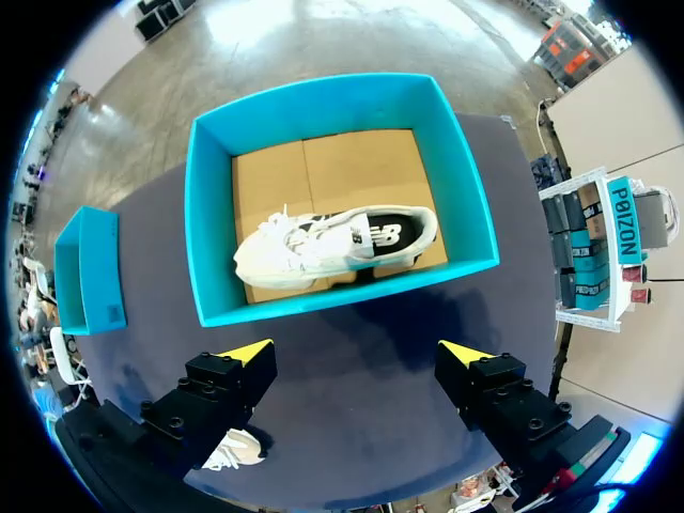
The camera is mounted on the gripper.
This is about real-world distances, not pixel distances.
**Say how far the point at column 332, row 268 is from the point at column 379, row 128. No need to be exact. Answer in a sentence.**
The segment joining the point at column 332, row 268 and the point at column 379, row 128 has a length of 29 centimetres.

**how far away is the point at column 326, row 93 from the camera in this shot
No need to be exact. Answer in a sentence.**
In camera coordinates, the point at column 326, row 93 has a depth of 26 centimetres.

**Estimate how far from the lens the point at column 433, row 420 is. No need to be exact. Answer in a sentence.**
The estimated depth of the point at column 433, row 420 from the camera is 37 centimetres.

**Work out how far the point at column 267, row 140 is from the camera's viewpoint. No need to be exact. Answer in a sentence.**
Relative to the camera, the point at column 267, row 140 sits at a depth of 34 centimetres.

**Check whether the distance from the camera to the point at column 379, row 128 is below 70 centimetres. (Y/N)**
Y.

**What is the Euclidean distance between the point at column 326, row 93 and the point at column 267, row 140? No need to be exact. Answer in a sentence.**
In the real scene, the point at column 326, row 93 and the point at column 267, row 140 are separated by 14 centimetres, point to point.

